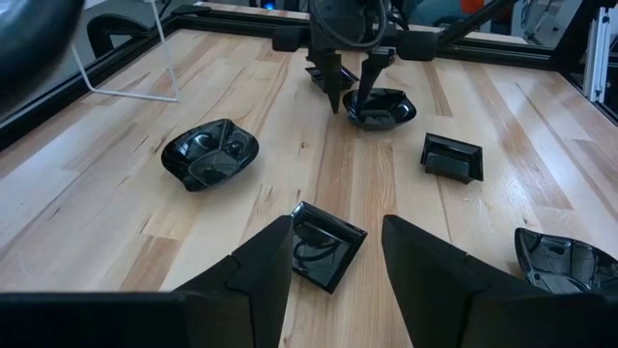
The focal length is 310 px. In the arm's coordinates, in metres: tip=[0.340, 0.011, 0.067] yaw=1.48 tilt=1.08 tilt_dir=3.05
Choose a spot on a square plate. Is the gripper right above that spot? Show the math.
Square plate: at (323, 245)
Where the gripper would land: (327, 337)
Offset right in the picture ≈ -0.001 m
Offset up in the picture ≈ 0.067 m
Picture right, in the arm's axes = (cos(yaw), sin(yaw)) = (cos(1.48), sin(1.48)) = (0.091, 0.996)
Picture up, in the arm's axes = (-sin(yaw), cos(yaw)) = (-0.996, 0.091)
Move = offset right · picture right + offset up · picture up = -0.001 · (0.091, 0.996) + 0.067 · (-0.996, 0.091) = (-0.067, 0.005) m
Target = tip + move = (0.340, 0.011) + (-0.067, 0.005) = (0.273, 0.016) m
Distance to move = √((-0.067)² + 0.005²) = 0.067 m
Lined up (within 0.02 m)? 0.067 ≥ 0.02, so no
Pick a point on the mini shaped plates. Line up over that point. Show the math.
Mini shaped plates: at (210, 156)
Where the gripper would land: (327, 337)
Offset right in the picture ≈ -0.106 m
Offset up in the picture ≈ 0.154 m
Picture right, in the arm's axes = (cos(yaw), sin(yaw)) = (cos(1.48), sin(1.48)) = (0.091, 0.996)
Picture up, in the arm's axes = (-sin(yaw), cos(yaw)) = (-0.996, 0.091)
Move = offset right · picture right + offset up · picture up = -0.106 · (0.091, 0.996) + 0.154 · (-0.996, 0.091) = (-0.163, -0.092) m
Target = tip + move = (0.340, 0.011) + (-0.163, -0.092) = (0.177, -0.081) m
Distance to move = √((-0.163)² + (-0.092)²) = 0.187 m
Already lined up (within 0.02 m)? 0.187 ≥ 0.02, so no
